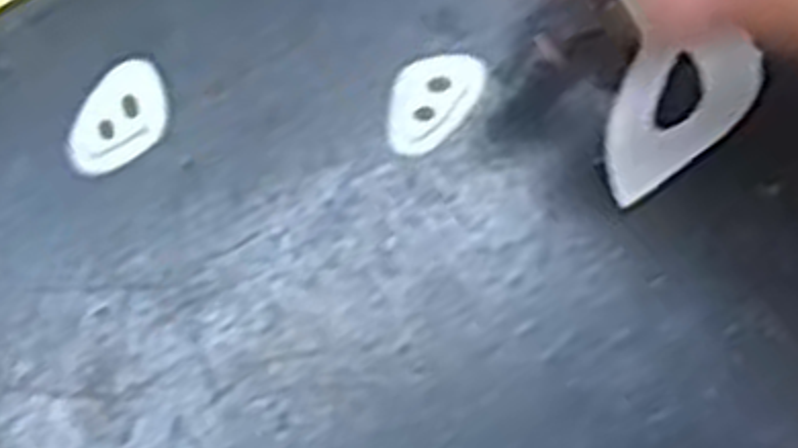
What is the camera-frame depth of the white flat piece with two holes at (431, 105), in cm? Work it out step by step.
Opposite edges: (426, 57), (426, 154)
Actual span across the view ≈ 2.1 cm
Apparent span = 154 − 57 = 97 px
Focal length ≈ 1540 px
Depth = focal length × actual span ÷ apparent span = 1540 × 2.1 ÷ 97 = 33.3 cm
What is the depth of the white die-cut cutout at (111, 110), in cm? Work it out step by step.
Opposite edges: (66, 155), (164, 83)
Actual span across the view ≈ 2.6 cm
Apparent span = √((164 − 66)² + (155 − 83)²) = 122 px
Depth = focal length × actual span ÷ apparent span = 1540 × 2.6 ÷ 122 = 32.8 cm
